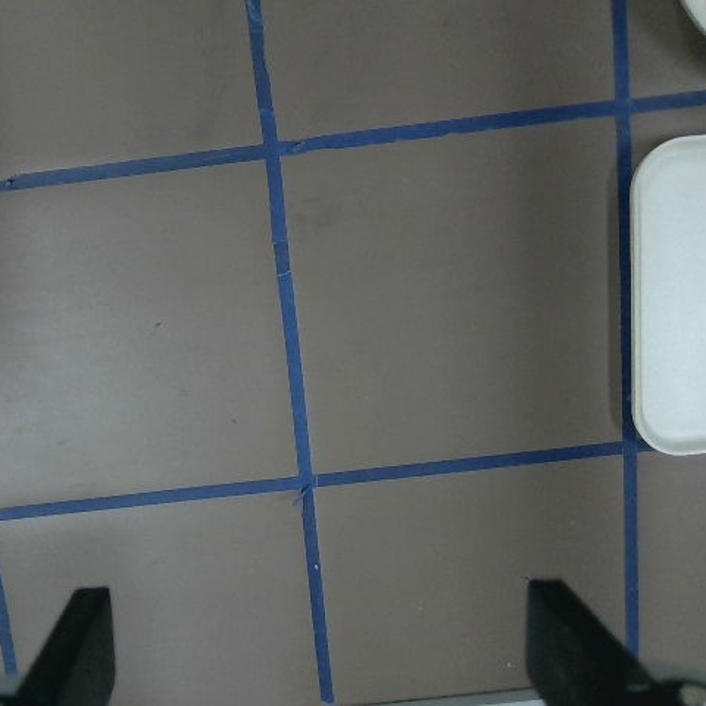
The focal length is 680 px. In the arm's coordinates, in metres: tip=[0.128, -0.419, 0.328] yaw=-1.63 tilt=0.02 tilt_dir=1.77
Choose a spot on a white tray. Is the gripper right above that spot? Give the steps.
White tray: at (681, 190)
Spot straight below the gripper: (289, 378)
Error right in the image ≈ 0.273 m
Error up in the image ≈ 0.127 m
Image right, in the arm's axes = (cos(yaw), sin(yaw)) = (cos(-1.63), sin(-1.63)) = (-0.059, -0.998)
Image up, in the arm's axes = (-sin(yaw), cos(yaw)) = (0.998, -0.059)
Move = error right * image right + error up * image up = 0.273 * (-0.059, -0.998) + 0.127 * (0.998, -0.059) = (0.111, -0.280) m
Goal = tip + move = (0.128, -0.419) + (0.111, -0.280) = (0.239, -0.699) m
Distance to move = sqrt(0.111^2 + (-0.280)^2) = 0.301 m
Lined up (within 0.02 m)? 0.301 >= 0.02, so no
